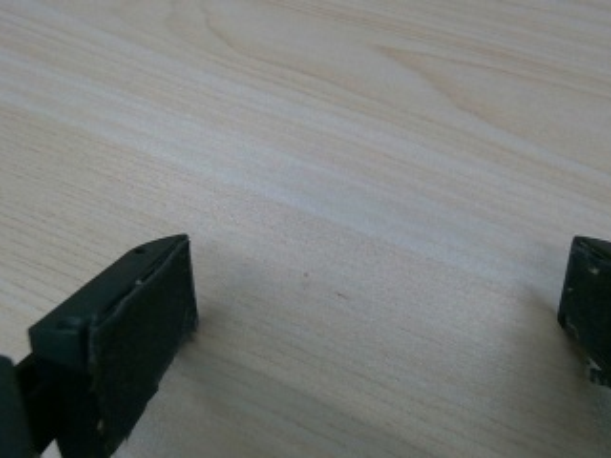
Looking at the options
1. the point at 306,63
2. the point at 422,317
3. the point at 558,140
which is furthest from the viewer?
the point at 306,63

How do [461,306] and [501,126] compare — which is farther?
[501,126]

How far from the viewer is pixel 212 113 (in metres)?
0.134

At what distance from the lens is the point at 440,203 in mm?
112

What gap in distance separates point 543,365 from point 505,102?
0.268 feet

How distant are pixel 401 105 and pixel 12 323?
0.121 meters

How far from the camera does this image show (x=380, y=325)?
0.098m

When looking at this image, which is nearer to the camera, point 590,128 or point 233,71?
point 590,128

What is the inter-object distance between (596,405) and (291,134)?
105 mm

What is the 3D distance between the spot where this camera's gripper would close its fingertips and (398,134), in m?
0.039

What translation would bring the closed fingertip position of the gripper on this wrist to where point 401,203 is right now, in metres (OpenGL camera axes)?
(0.008, 0.014, -0.002)

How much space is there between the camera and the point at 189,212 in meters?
0.117

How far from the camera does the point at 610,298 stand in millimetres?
69

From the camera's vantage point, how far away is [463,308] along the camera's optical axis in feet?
0.322

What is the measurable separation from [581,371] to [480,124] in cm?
7.4

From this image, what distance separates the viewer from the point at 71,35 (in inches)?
6.16

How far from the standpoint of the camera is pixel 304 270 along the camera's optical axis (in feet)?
0.349

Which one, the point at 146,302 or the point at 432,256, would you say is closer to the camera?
the point at 146,302

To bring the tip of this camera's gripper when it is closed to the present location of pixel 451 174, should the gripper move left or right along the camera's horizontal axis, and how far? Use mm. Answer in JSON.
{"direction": "right", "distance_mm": 24}

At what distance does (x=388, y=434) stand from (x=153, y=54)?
0.460 ft

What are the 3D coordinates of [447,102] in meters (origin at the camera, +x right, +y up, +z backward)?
(0.046, 0.041, -0.129)

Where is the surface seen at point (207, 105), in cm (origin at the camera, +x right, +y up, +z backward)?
(-3.1, 3.9, -13.5)

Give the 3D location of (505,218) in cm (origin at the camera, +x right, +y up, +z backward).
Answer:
(5.4, 0.3, -10.8)

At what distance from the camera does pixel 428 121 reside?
0.126 m

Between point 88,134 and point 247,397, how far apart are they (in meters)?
0.094

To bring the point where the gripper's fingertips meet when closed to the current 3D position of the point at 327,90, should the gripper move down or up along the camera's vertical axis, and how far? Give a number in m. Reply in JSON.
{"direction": "up", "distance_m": 0.052}

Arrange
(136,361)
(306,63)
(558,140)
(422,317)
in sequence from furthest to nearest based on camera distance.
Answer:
1. (306,63)
2. (558,140)
3. (422,317)
4. (136,361)
